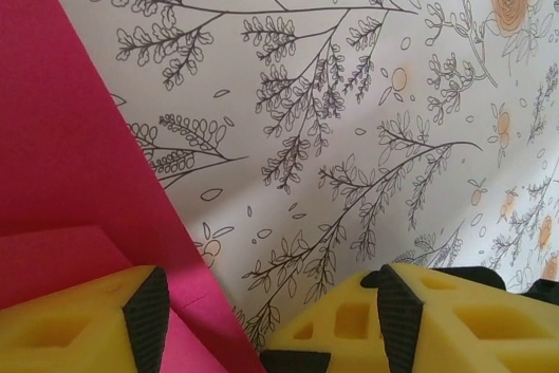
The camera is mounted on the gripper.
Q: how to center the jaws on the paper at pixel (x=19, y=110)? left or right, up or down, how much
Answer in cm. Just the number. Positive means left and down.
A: [+4.5, -4.4]
